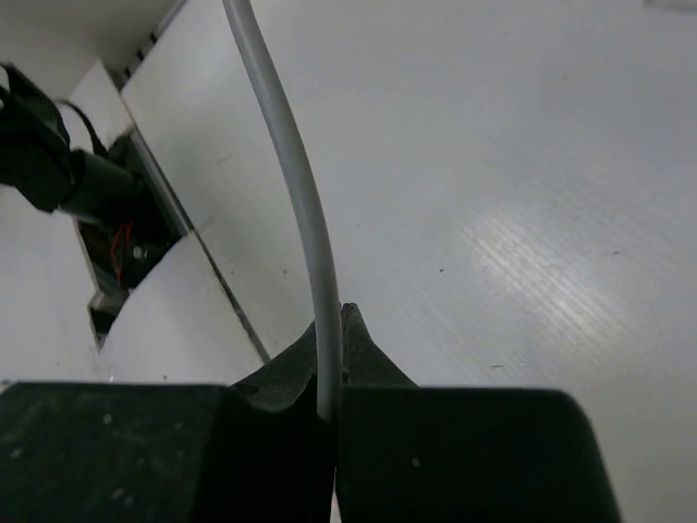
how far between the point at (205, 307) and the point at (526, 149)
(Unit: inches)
10.0 inches.
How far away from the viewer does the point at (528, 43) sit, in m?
0.260 metres.
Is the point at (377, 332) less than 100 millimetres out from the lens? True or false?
False.
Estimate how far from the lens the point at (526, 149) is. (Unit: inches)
9.5 inches.
